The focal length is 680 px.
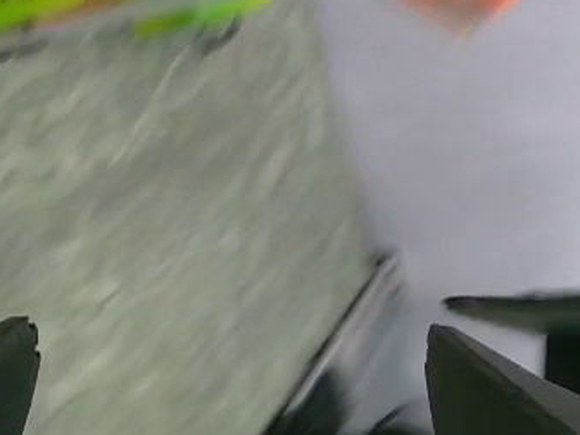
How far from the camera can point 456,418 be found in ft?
0.41

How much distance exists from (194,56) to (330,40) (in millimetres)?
230

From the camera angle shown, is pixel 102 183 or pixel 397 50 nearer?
pixel 102 183

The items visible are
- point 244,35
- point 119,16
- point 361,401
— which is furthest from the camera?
point 361,401

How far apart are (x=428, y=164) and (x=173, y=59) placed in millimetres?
354

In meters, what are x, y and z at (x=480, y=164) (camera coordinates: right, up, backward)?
(0.200, 0.055, -0.726)

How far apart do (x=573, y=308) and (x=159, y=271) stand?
0.28 metres

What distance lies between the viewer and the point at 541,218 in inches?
28.62

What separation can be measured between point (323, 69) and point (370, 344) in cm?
31.0

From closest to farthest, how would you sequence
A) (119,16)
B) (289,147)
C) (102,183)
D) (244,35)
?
(119,16)
(102,183)
(244,35)
(289,147)

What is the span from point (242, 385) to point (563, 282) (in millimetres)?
396

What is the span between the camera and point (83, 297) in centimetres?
41.7

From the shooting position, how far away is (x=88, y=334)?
1.379 feet

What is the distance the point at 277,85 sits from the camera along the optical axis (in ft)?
2.02

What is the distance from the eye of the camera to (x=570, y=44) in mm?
631

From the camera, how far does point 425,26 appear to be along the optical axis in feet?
2.23

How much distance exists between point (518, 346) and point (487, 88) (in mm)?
322

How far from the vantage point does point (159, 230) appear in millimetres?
478

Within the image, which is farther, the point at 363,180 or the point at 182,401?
the point at 363,180

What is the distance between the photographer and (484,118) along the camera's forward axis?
700mm

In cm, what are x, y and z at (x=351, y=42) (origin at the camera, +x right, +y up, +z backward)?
(6.3, 18.1, -71.7)

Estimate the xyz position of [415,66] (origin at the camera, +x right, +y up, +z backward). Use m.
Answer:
(0.126, 0.153, -0.703)

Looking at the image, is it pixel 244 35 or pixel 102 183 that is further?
pixel 244 35
